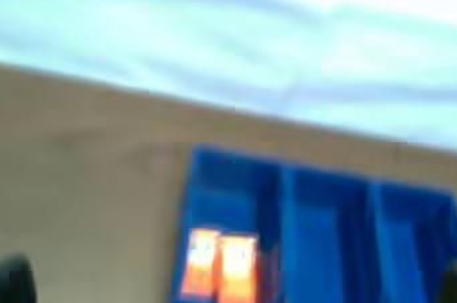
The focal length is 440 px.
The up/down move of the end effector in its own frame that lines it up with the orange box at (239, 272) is 0.236 meters down.
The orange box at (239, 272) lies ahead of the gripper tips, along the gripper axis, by 0.238 meters.
